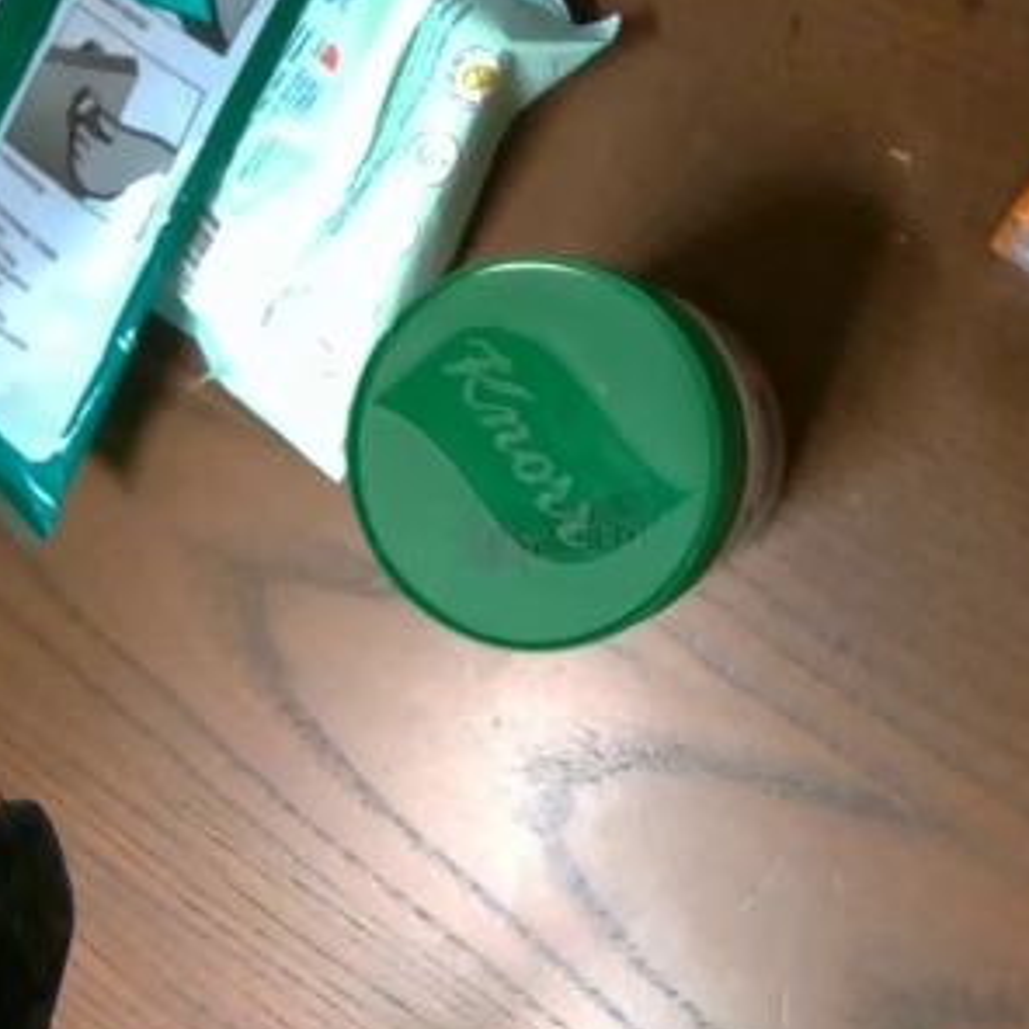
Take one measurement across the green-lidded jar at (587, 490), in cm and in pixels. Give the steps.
Physical size: about 6.5 cm
Endpoints: (409, 311), (686, 589)
Apparent size = sqrt((686 - 409)^2 + (589 - 311)^2) = 392 px
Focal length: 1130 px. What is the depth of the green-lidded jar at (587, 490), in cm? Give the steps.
Distance from the camera = focal length * physical size / apparent size = 1130 * 6.5 / 392 = 18.7 cm
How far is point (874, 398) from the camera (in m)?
0.25
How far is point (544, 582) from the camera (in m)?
0.18
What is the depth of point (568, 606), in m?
0.18
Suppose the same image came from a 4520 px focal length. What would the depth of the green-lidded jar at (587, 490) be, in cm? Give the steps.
Distance from the camera = focal length * physical size / apparent size = 4520 * 6.5 / 392 = 74.9 cm
